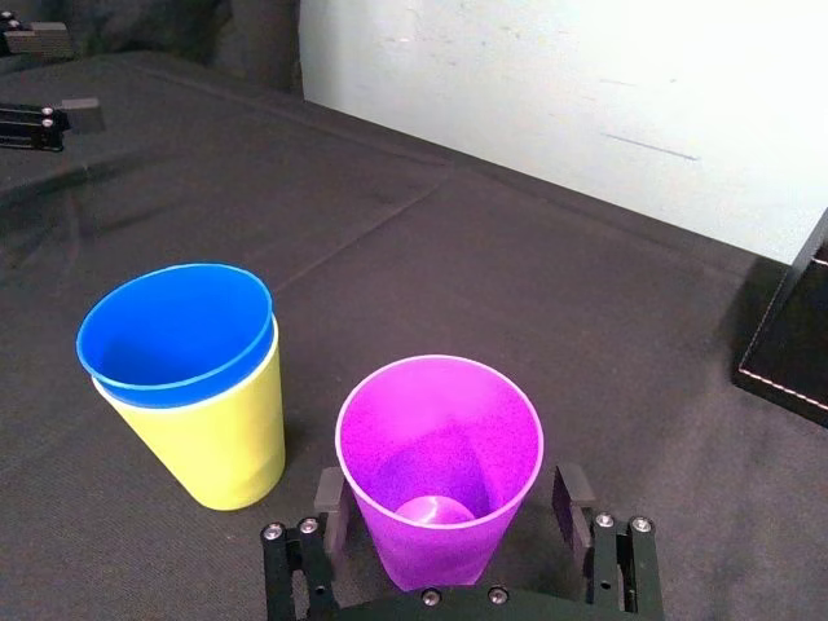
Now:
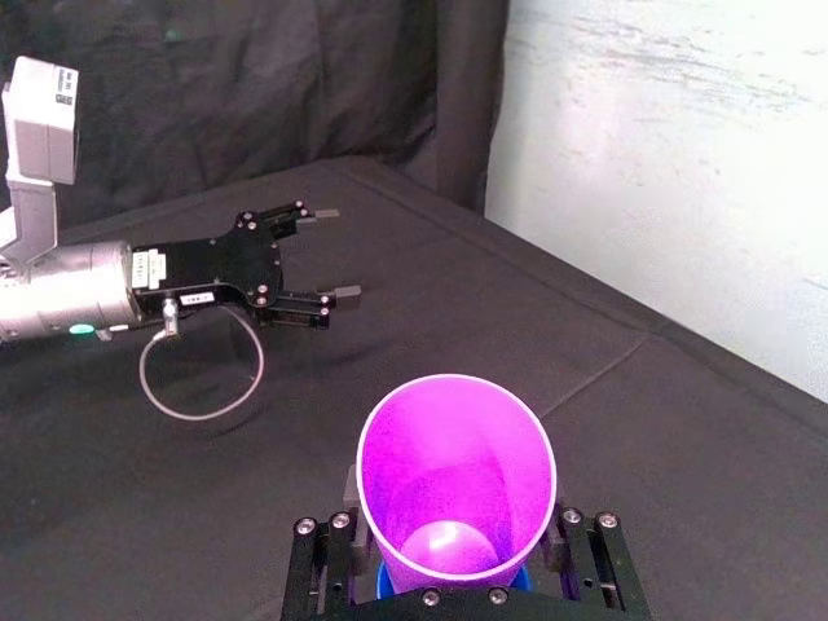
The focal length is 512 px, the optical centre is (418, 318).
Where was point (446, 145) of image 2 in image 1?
[248, 35]
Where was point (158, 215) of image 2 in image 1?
out of view
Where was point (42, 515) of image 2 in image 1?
out of view
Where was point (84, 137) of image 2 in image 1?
out of view
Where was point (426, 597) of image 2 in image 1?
on the gripper
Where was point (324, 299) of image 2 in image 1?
[46, 110]
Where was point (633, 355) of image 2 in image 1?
[441, 187]
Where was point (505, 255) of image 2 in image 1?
[311, 122]
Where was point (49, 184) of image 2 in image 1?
out of view
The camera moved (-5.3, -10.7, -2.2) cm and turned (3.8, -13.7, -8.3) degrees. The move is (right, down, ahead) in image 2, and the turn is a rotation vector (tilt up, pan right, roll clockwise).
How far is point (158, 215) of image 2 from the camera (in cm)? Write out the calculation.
Match in image 1: out of view, so can't triangulate
Estimated depth ≈ 70.3 cm
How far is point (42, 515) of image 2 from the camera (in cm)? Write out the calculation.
Match in image 1: out of view, so can't triangulate
Estimated depth ≈ 34.5 cm
